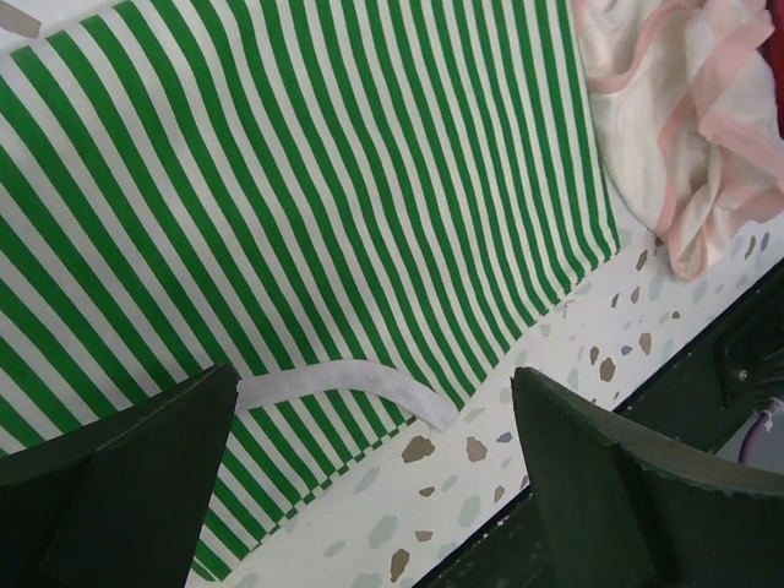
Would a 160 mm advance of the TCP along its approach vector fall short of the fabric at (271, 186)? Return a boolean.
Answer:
false
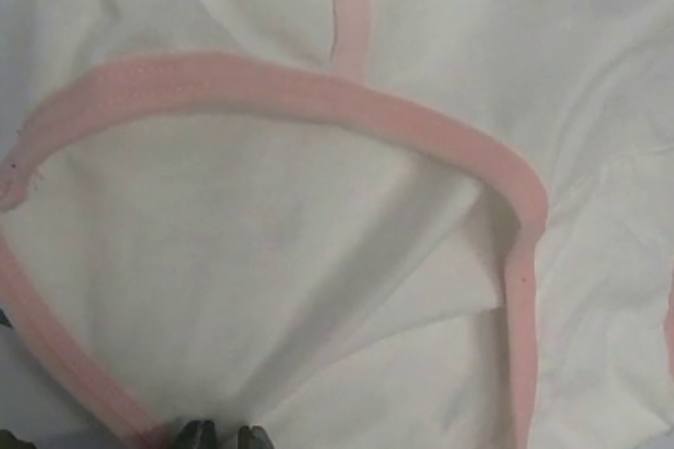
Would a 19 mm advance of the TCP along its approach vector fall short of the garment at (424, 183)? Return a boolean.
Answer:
true
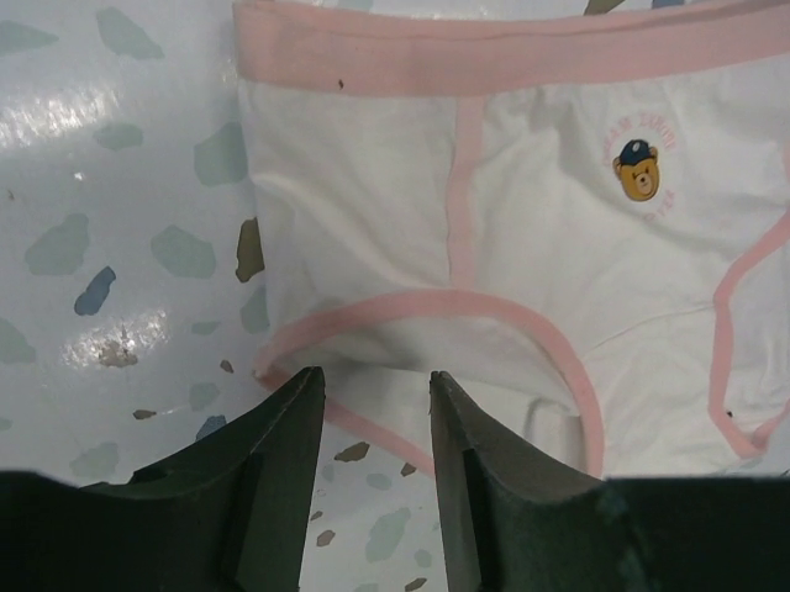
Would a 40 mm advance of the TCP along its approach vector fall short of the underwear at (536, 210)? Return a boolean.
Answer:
true
